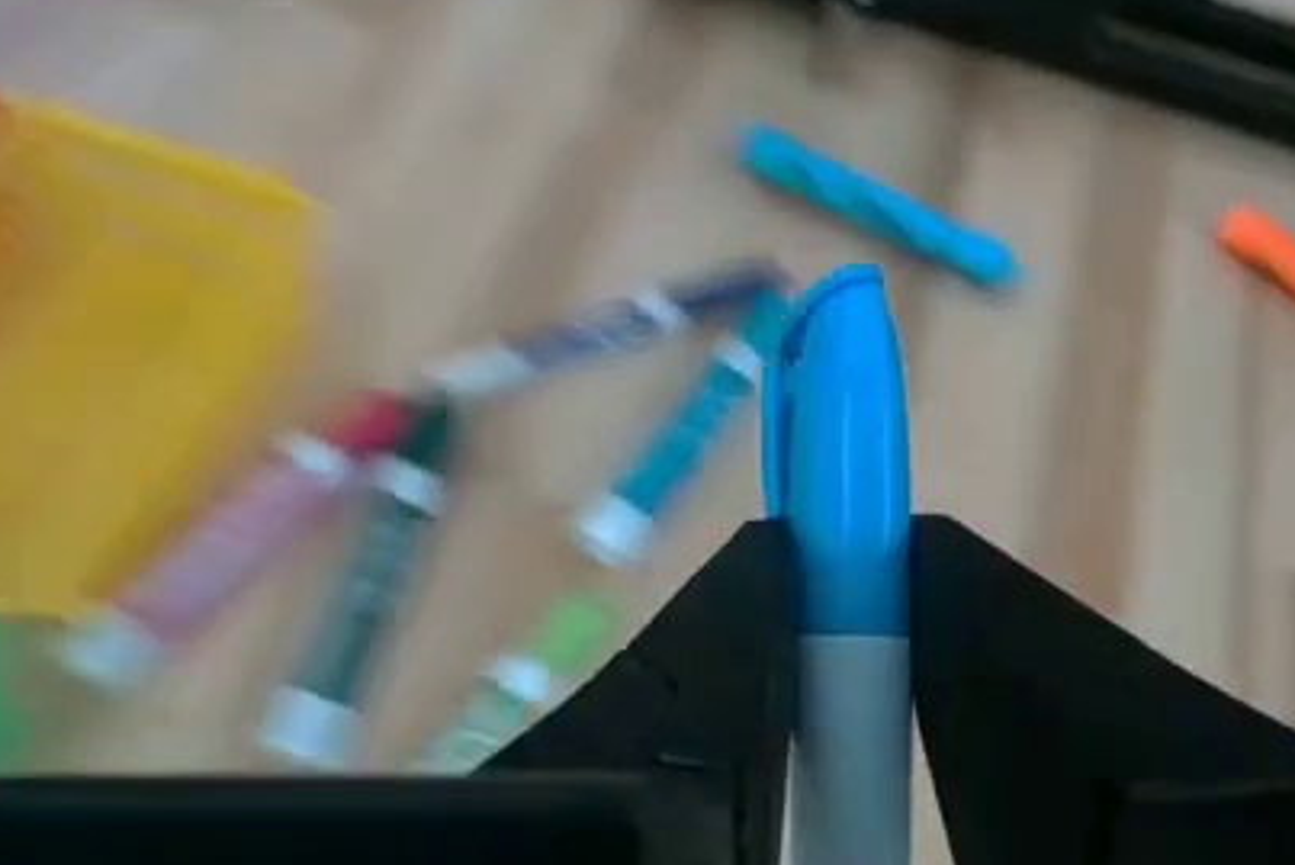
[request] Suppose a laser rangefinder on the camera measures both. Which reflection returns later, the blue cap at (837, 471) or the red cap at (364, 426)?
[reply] the red cap
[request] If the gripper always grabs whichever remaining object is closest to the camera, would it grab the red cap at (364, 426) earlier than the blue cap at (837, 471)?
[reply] no
